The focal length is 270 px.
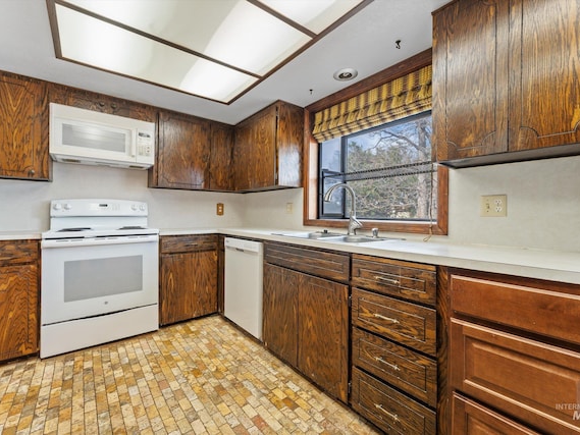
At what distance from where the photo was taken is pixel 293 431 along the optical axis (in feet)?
4.52

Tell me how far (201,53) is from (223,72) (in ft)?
0.92

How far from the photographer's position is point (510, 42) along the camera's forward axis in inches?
45.0

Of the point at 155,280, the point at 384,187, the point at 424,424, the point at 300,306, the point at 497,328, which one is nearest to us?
the point at 497,328

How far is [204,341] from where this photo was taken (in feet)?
7.64

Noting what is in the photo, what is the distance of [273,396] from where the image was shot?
164 cm

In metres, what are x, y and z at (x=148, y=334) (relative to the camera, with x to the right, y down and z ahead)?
(-1.28, 1.05, 2.47)

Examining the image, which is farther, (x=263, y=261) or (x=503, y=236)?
(x=263, y=261)

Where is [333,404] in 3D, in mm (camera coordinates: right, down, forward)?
(251, 1075, 1567)

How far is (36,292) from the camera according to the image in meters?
2.06

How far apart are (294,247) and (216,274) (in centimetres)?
135

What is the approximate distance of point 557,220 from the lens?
1249mm

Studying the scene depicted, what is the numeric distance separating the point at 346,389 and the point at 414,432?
0.39 m

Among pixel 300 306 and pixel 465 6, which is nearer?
pixel 465 6

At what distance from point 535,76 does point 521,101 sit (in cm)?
9

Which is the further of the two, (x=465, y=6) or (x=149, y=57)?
(x=149, y=57)

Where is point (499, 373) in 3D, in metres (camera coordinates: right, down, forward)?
(0.74, 0.55, 0.95)

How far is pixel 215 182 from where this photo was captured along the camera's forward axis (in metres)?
3.15

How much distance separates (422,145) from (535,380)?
4.82ft

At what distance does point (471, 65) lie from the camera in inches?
49.6

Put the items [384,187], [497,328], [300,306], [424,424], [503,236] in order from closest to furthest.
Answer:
[497,328]
[424,424]
[503,236]
[300,306]
[384,187]

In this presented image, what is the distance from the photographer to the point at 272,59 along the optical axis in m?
1.82

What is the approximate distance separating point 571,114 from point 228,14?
156 cm
